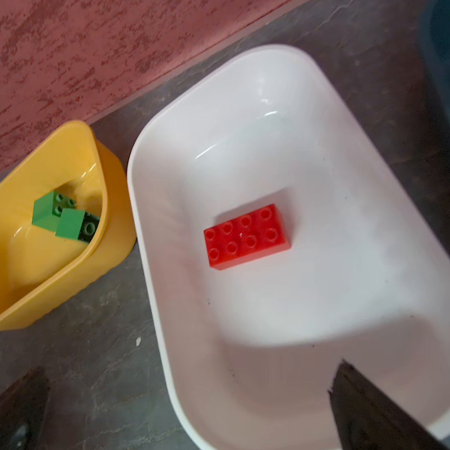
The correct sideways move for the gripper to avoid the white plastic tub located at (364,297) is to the left.
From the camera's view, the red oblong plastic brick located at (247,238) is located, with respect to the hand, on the right.
